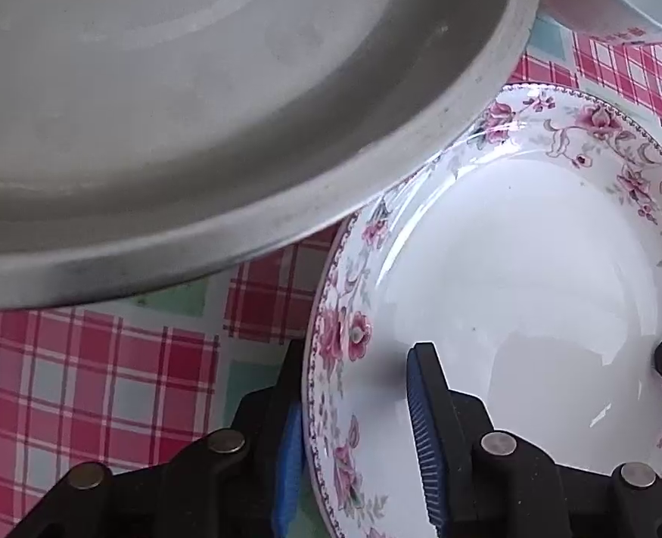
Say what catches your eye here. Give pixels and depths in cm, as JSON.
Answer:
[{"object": "steel tray", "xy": [122, 2], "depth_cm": 9.6}]

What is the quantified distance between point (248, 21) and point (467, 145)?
0.074 metres

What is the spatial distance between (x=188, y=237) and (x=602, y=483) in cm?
8.2

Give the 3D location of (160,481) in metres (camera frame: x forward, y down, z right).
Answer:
(0.075, 0.039, -0.031)

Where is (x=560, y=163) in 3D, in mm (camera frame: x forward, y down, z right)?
(146, -36, 81)

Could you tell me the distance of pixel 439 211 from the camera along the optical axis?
13.6cm

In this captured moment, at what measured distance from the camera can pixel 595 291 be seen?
0.496ft

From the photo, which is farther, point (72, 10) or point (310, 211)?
point (72, 10)

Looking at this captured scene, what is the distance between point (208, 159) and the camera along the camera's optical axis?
0.316ft

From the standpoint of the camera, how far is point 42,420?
0.107m

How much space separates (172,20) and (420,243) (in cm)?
9.3

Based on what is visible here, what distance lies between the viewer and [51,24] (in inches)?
3.53

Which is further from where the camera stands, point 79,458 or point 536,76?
point 536,76

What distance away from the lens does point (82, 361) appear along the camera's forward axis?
11.2 centimetres

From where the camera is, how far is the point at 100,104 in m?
0.092

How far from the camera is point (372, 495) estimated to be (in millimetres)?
118

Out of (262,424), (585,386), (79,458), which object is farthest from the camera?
(585,386)

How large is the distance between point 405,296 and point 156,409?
7.7 cm
